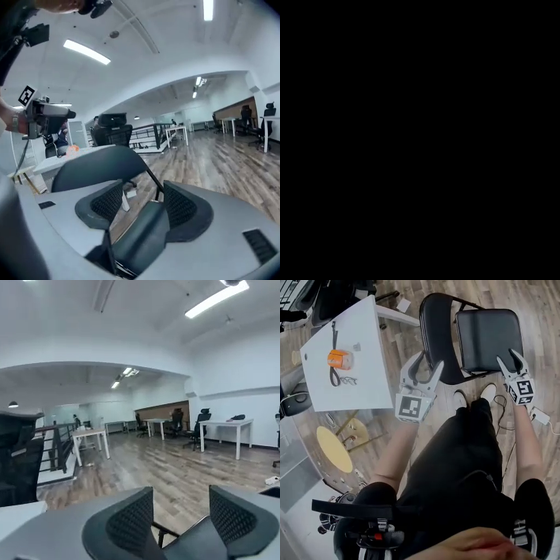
the spot at pixel (x=275, y=456)/the spot at pixel (x=78, y=401) closer to camera = the spot at pixel (x=275, y=456)
the spot at pixel (x=238, y=370)/the spot at pixel (x=266, y=514) closer to camera = the spot at pixel (x=266, y=514)
the spot at pixel (x=228, y=441)/the spot at pixel (x=194, y=510) closer to camera = the spot at pixel (x=194, y=510)
d(the spot at pixel (x=275, y=456), the spot at pixel (x=266, y=366)) = 2.01 m
the spot at pixel (x=266, y=366) depth estimate = 1.50 m
range the spot at pixel (x=78, y=401) to the spot at pixel (x=228, y=441) = 6.91 m
direct distance the spot at pixel (x=238, y=370)–the spot at pixel (x=266, y=514) = 3.36 m
